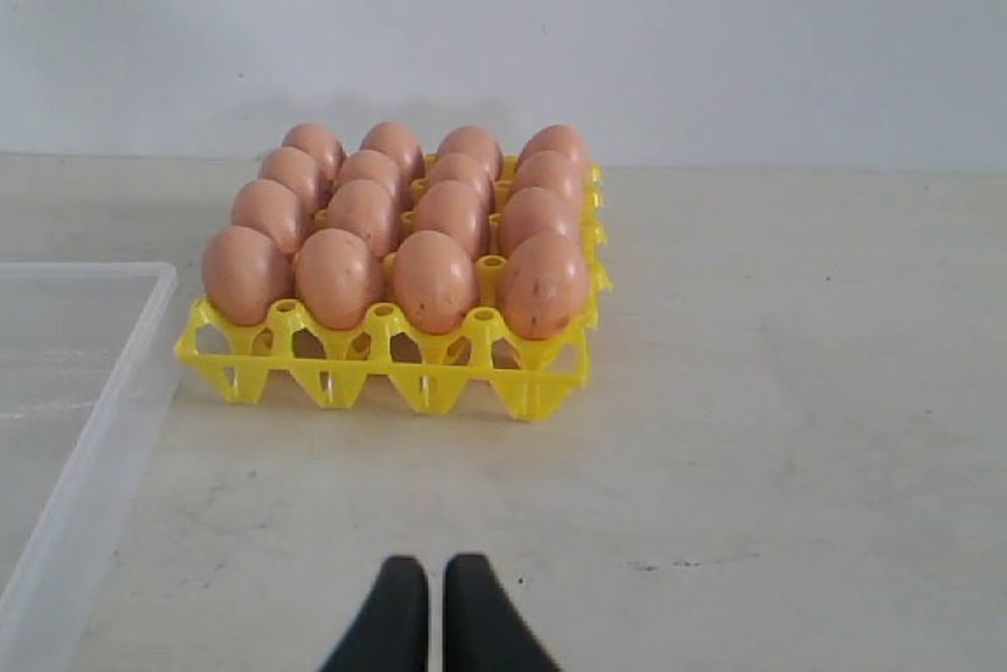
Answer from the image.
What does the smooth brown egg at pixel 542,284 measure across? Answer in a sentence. A gripper closing on the smooth brown egg at pixel 542,284 needs an opening of about 5 centimeters.
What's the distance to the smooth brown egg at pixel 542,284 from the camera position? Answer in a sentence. Seen from the camera, the smooth brown egg at pixel 542,284 lies at a depth of 41 centimeters.
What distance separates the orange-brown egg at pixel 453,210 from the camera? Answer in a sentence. From where the picture was taken, the orange-brown egg at pixel 453,210 is about 44 centimeters away.
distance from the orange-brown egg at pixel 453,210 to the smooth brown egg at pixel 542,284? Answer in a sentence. The distance from the orange-brown egg at pixel 453,210 to the smooth brown egg at pixel 542,284 is 7 centimeters.
